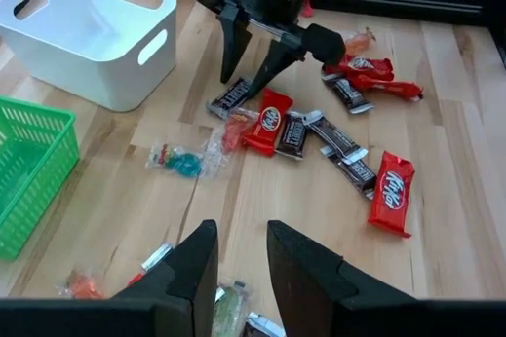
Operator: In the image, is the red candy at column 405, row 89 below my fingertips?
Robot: no
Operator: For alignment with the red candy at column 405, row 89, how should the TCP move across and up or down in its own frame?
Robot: 0.221 m right; 0.027 m up
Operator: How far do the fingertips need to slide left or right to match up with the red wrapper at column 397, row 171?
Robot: 0.173 m right
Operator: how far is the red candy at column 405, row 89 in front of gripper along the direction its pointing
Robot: 0.300 m
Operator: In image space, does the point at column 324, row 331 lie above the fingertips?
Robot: no
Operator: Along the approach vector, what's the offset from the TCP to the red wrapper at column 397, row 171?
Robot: 0.203 m
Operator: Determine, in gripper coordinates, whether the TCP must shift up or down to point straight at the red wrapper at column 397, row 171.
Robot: down
